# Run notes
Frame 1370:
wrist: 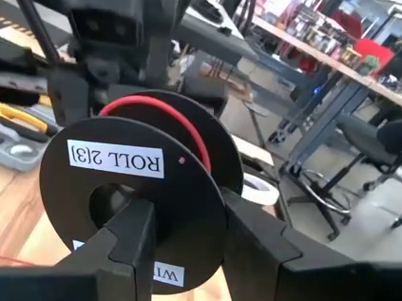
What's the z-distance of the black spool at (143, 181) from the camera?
9.4 centimeters
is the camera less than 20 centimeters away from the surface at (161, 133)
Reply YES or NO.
YES
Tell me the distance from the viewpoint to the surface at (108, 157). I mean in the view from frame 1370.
9.3 centimeters
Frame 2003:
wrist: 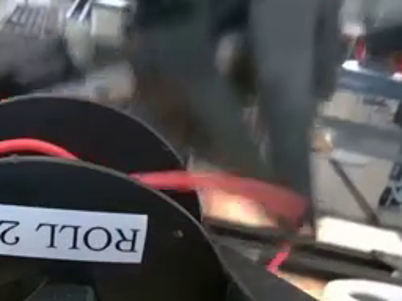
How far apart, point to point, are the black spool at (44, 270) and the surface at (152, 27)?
11.2 centimeters
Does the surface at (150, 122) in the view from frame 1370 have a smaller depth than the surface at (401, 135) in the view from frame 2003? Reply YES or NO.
YES
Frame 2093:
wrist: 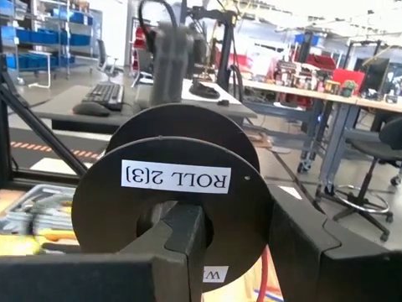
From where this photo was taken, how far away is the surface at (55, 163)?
76.4 centimeters
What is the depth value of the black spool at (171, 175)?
9.0 centimeters
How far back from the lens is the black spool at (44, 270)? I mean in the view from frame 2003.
8.9 centimeters
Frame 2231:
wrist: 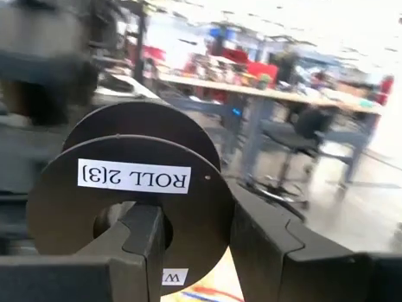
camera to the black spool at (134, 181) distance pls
8.6 centimeters
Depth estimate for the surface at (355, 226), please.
265.0 centimeters
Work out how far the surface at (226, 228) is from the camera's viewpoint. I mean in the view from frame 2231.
9.7 centimeters
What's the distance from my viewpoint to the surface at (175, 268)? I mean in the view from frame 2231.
10.1 centimeters
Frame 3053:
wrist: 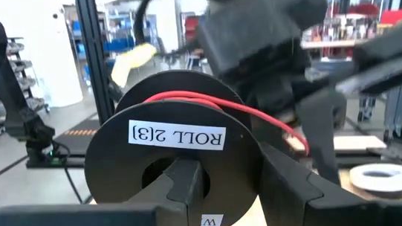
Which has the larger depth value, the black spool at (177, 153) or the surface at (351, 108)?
the surface at (351, 108)
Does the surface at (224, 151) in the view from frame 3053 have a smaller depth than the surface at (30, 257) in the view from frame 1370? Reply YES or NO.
YES
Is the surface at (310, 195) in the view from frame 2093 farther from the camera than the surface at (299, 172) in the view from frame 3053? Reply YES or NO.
YES
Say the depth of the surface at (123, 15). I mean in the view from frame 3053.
543.9 centimeters
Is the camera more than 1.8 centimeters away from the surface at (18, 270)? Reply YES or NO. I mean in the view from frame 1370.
YES
